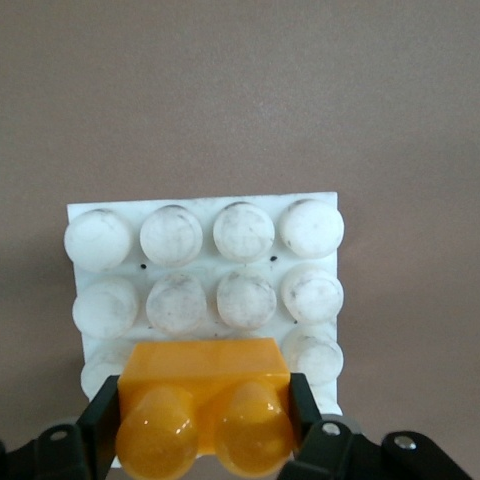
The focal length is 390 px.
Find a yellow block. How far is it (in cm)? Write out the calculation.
Pixel: (196, 399)
Edge pixels: (202, 341), (205, 453)
Span in the image = √((205 - 202)² + (453 - 341)²) = 112 px
Real span ≈ 4.0 cm
Distance = focal length · real span / span in the image = 390 · 4.0 / 112 = 13.9 cm
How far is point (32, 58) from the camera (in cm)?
17.1
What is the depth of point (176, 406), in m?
0.12
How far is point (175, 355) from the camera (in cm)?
14.8
